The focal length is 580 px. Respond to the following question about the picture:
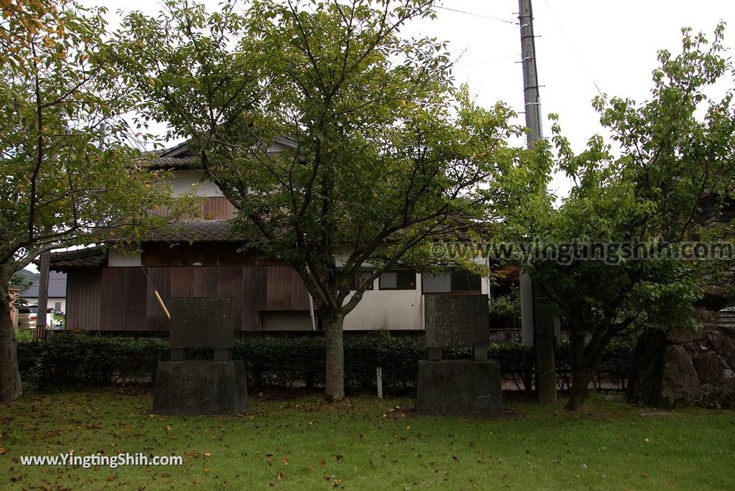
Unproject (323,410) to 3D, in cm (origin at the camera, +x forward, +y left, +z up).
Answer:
(1024, 78, -293)

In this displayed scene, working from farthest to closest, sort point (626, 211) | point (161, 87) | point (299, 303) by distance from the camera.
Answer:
point (299, 303) > point (161, 87) > point (626, 211)

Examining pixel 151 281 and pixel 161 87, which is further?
pixel 151 281

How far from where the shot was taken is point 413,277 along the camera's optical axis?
1608 centimetres

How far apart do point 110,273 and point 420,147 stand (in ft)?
35.1

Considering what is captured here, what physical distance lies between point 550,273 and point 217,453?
5444mm

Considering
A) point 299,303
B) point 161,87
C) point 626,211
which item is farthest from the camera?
point 299,303

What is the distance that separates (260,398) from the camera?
38.6ft

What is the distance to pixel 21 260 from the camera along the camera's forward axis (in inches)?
442

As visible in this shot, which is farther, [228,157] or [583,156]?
[228,157]

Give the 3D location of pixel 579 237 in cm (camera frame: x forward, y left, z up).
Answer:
(864, -316, 12)

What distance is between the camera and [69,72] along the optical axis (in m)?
7.39

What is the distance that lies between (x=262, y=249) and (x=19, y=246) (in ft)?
12.5

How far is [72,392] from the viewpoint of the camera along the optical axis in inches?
500

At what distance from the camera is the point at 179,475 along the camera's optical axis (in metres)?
6.35

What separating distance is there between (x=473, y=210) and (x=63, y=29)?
20.7ft

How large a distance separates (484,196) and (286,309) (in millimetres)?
7657

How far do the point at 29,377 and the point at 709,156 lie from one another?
45.3ft

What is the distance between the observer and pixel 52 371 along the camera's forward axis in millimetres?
12906

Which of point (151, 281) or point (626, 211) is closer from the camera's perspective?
point (626, 211)

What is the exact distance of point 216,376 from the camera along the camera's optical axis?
10.0 m

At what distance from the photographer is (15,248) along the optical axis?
8.67 meters

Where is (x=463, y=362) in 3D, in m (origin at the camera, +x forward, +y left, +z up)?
(9.80, -1.62, -1.97)
